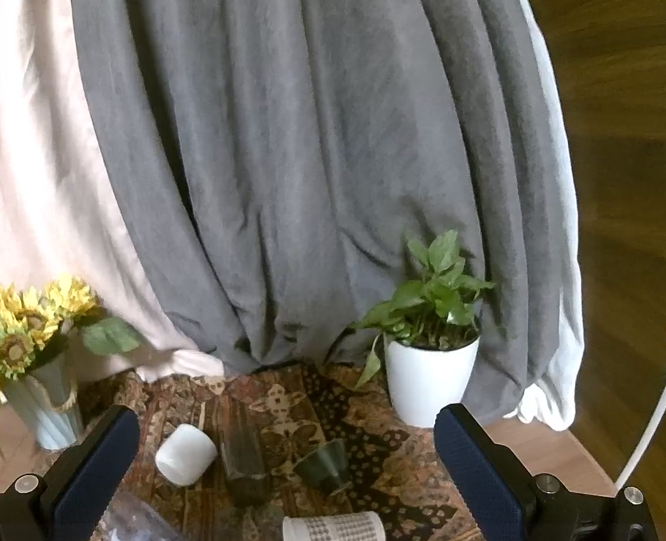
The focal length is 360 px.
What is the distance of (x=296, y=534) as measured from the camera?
0.896ft

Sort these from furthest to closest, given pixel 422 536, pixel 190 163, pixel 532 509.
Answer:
pixel 190 163, pixel 422 536, pixel 532 509

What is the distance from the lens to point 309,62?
389 mm

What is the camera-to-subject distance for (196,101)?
392mm

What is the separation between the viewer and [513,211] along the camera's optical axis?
38.9 cm

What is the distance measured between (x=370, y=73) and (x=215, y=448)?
52.2 centimetres

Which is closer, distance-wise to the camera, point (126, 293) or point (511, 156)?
point (511, 156)

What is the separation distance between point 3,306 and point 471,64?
687 millimetres

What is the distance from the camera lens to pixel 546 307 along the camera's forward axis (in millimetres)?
435

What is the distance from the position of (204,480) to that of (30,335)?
0.305 m

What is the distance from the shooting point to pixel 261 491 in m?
0.370

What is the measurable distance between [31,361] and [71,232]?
195 millimetres

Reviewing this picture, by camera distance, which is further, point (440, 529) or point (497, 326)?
point (497, 326)

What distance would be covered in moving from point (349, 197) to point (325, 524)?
0.396 metres

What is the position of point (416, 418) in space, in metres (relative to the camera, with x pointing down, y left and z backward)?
(0.212, -0.129, -0.486)

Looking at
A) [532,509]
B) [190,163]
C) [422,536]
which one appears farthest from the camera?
[190,163]

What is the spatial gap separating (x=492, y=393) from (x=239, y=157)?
1.589ft

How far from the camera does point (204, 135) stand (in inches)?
16.19

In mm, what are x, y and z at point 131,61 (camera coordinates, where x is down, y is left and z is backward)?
(-267, 232, -338)

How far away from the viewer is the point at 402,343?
17.76 inches

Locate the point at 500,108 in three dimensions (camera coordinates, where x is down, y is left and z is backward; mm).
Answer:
(-188, -199, -357)

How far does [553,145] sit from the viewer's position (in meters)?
0.368
